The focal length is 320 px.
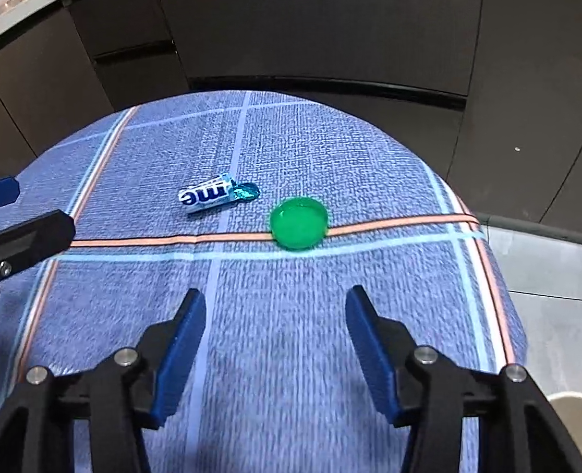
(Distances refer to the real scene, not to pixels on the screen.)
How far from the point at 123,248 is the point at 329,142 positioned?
0.18m

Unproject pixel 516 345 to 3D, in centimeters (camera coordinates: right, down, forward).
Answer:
(12.5, 6.3, 13.9)

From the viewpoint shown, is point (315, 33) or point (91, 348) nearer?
point (91, 348)

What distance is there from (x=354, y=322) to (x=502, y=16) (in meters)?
0.61

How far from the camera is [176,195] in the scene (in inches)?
9.41

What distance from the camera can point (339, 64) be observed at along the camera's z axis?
58.5 cm

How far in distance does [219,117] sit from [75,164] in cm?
17.4

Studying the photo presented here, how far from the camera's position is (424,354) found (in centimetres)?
7.8

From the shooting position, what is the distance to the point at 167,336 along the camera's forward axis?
0.292ft

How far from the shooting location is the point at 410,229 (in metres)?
0.19

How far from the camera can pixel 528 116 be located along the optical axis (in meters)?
0.51

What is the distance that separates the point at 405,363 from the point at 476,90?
64.7 cm

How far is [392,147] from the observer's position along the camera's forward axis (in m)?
0.24

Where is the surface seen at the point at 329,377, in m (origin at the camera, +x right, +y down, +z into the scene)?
(0.019, 0.071, 0.149)

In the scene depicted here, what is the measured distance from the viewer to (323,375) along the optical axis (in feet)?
0.49

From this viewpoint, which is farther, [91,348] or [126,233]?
[126,233]

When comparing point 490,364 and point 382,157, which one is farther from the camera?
point 382,157
